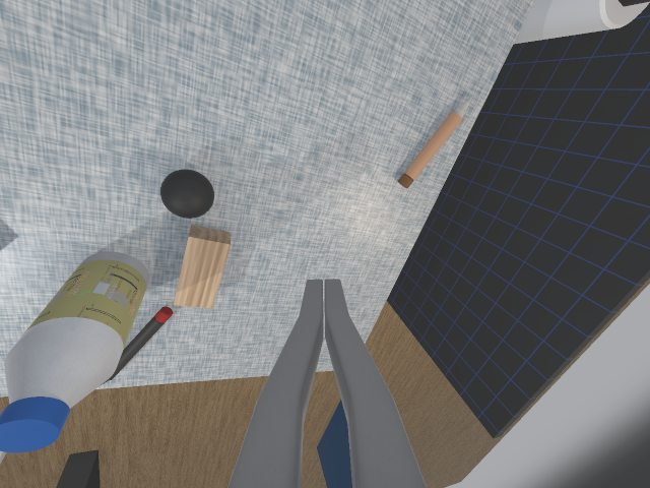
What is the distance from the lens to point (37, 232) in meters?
0.235

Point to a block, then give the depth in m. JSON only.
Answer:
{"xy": [202, 266], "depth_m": 0.269}

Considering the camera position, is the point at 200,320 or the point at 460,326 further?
the point at 460,326

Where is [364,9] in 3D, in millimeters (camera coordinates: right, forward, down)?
(34, 232, -202)

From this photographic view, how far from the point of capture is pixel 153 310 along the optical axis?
0.306 m

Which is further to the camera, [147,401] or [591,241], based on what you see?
[147,401]

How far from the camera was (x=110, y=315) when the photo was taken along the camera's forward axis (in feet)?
0.676

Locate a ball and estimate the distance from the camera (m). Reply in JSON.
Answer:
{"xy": [187, 193], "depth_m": 0.219}

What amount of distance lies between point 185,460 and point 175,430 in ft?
1.212

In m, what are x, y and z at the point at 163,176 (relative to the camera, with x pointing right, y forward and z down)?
(-0.148, 0.245, -0.062)

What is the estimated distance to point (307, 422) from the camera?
6.866ft

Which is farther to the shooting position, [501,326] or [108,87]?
[501,326]

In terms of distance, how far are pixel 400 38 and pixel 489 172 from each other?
38.0cm

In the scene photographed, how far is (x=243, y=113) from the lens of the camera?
241 millimetres

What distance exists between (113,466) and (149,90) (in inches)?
92.30

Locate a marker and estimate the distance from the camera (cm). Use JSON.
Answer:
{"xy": [434, 144], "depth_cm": 30.2}

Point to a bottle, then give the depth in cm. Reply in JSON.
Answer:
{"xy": [70, 349], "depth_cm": 17.4}

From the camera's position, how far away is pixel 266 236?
306mm

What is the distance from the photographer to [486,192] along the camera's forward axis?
20.82 inches

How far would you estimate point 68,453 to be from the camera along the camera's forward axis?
4.829 ft

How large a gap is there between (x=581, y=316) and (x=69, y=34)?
621 mm
